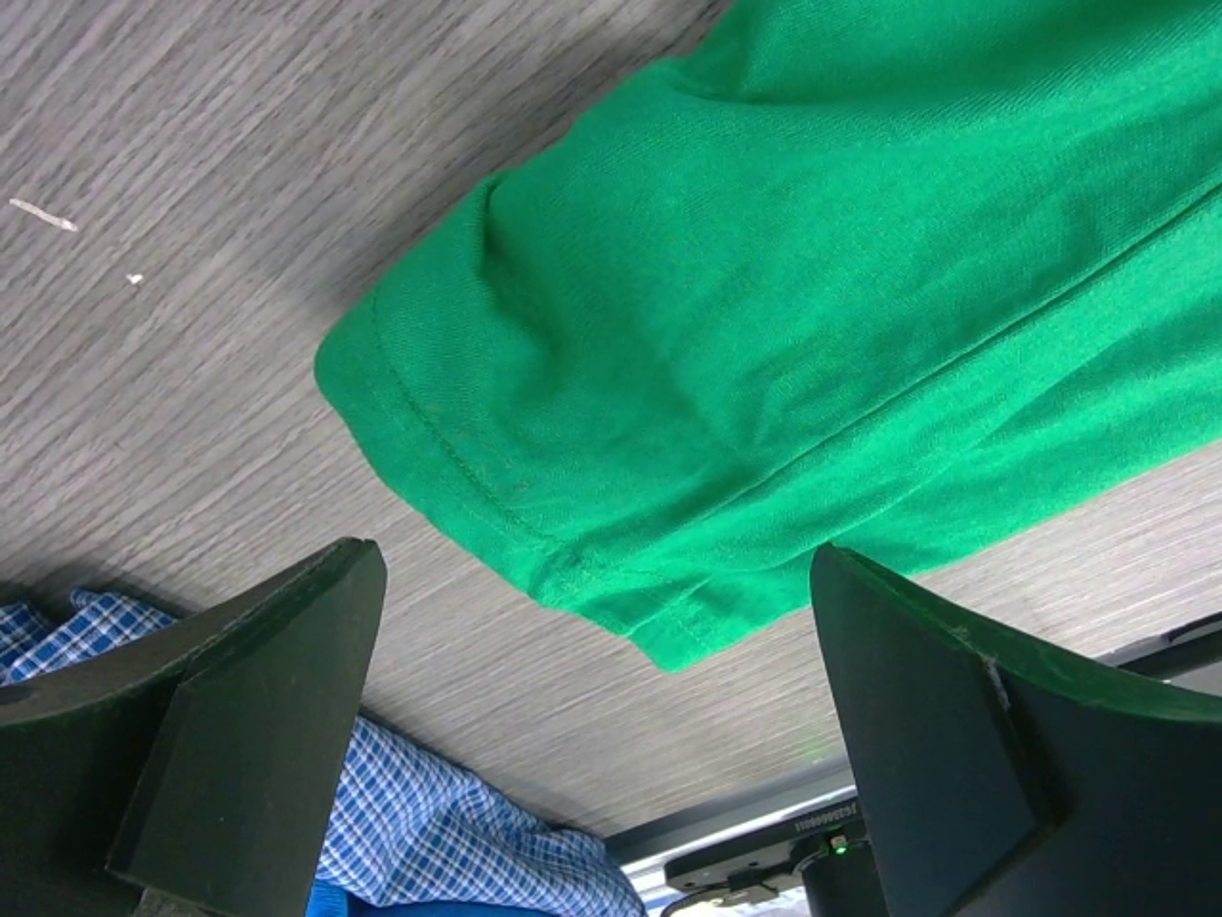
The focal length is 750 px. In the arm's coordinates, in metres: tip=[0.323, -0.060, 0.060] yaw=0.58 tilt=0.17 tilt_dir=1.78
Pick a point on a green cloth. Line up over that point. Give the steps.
Green cloth: at (863, 281)
Spot straight below the gripper: (591, 496)
Error right in the picture ≈ 0.051 m
Error up in the picture ≈ 0.047 m
Picture right, in the arm's axes = (cos(yaw), sin(yaw)) = (cos(0.58), sin(0.58)) = (0.836, 0.548)
Picture up, in the arm's axes = (-sin(yaw), cos(yaw)) = (-0.548, 0.836)
Move = error right × picture right + error up × picture up = 0.051 × (0.836, 0.548) + 0.047 × (-0.548, 0.836) = (0.017, 0.067) m
New position = tip + move = (0.323, -0.060) + (0.017, 0.067) = (0.340, 0.007) m
Distance to move = √(0.017² + 0.067²) = 0.069 m
Lined up already (within 0.02 m)? 0.069 ≥ 0.02, so no
